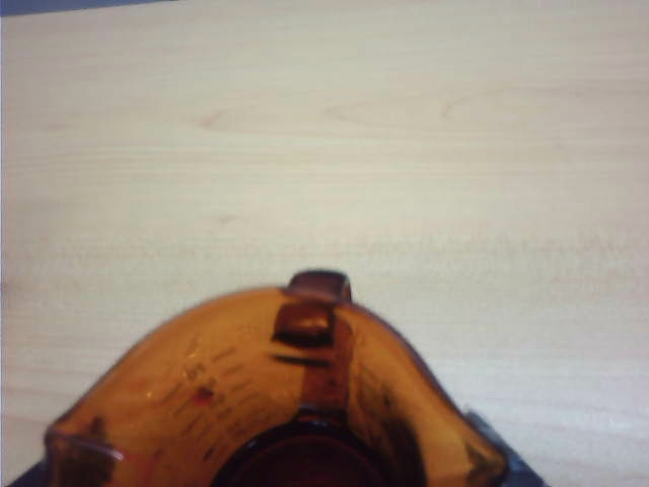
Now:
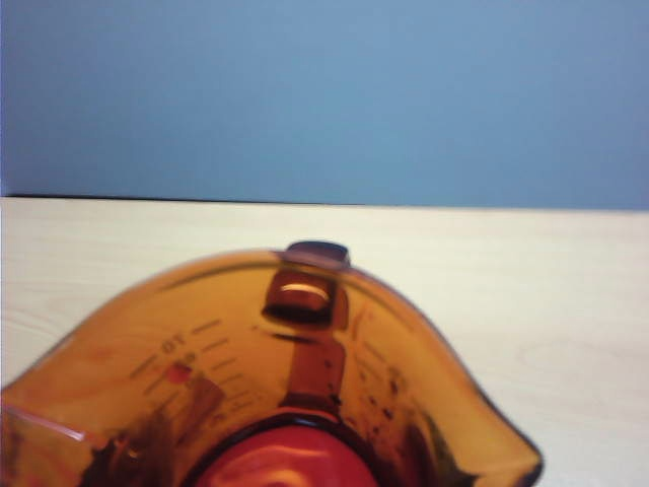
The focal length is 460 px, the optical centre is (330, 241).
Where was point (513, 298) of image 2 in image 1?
[445, 63]
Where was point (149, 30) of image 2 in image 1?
out of view
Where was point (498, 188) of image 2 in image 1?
out of view
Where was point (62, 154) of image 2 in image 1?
out of view
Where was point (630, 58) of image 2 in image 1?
out of view
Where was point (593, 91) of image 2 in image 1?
out of view
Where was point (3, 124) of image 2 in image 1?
out of view
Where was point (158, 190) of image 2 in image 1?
out of view
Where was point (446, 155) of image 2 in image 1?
out of view
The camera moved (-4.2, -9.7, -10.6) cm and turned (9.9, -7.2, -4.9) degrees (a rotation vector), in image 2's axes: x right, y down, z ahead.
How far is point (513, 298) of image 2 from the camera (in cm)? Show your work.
Same point in image 1: (445, 63)
Lens distortion: small
Without the rotation = (445, 63) rotated by (-9.9, 7.2, 4.9) degrees = (513, 157)
Parallax in y = 157 − 298 = -141 px
Pixels from centre = 157 − 241 = -84 px
Depth = (focal length × move down − pixels from centre × move ahead) ÷ parallax = (460 × (-9.7) − (-84) × (-10.6)) ÷ (-141) = (-4462 − 890.4) ÷ (-141) = -5352.4 ÷ (-141) = 38.0 cm
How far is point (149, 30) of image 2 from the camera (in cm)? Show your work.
Same point in image 1: out of view, so can't triangulate
Depth ≈ 45.9 cm
